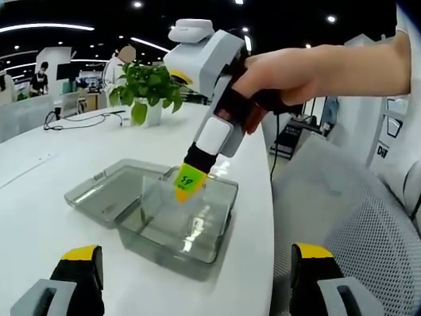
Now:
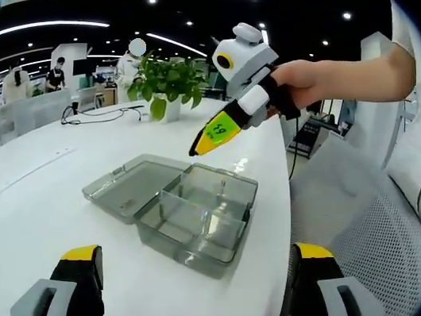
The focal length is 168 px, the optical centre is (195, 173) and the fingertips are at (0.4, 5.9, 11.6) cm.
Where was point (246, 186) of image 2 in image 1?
[227, 188]
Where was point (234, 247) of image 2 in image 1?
[216, 248]
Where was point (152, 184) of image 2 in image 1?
[132, 188]
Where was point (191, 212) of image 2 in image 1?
[172, 215]
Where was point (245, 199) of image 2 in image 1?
[225, 201]
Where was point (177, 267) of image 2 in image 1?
[160, 270]
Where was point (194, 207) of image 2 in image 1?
[175, 210]
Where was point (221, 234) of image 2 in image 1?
[203, 236]
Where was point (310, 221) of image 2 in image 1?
[294, 221]
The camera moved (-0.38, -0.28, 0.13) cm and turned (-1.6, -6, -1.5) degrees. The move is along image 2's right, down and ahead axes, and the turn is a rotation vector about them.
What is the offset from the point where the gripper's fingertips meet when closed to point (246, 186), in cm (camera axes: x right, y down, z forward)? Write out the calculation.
Same point in image 1: (227, 188)
Lens distortion: small
With the camera's turn undone = (227, 188) rotated by (1.6, 6, 1.5) degrees = (245, 185)
Disparity in x = 245 - 246 = -1 px, too small to triangulate
Depth: about 26.3 cm
Right of the camera: about 8.3 cm
Down from the camera: about 2.1 cm
From the fingertips = (right, down, depth) - fingertips = (8.3, 2.1, 26.3) - (0.4, 5.9, 11.6) = (7.9, -3.8, 14.7) cm
Between the fingers? no
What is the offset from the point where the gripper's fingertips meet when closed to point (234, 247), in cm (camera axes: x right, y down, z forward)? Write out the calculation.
Same point in image 1: (216, 248)
Lens distortion: small
With the camera's turn undone = (216, 248) rotated by (1.6, 6, 1.5) degrees = (232, 244)
Disparity in y = 244 - 247 = -3 px, too small to triangulate
Depth: about 17.8 cm
Right of the camera: about 4.6 cm
Down from the camera: about 8.6 cm
From the fingertips = (right, down, depth) - fingertips = (4.6, 8.6, 17.8) - (0.4, 5.9, 11.6) = (4.2, 2.7, 6.2) cm
Between the fingers? no
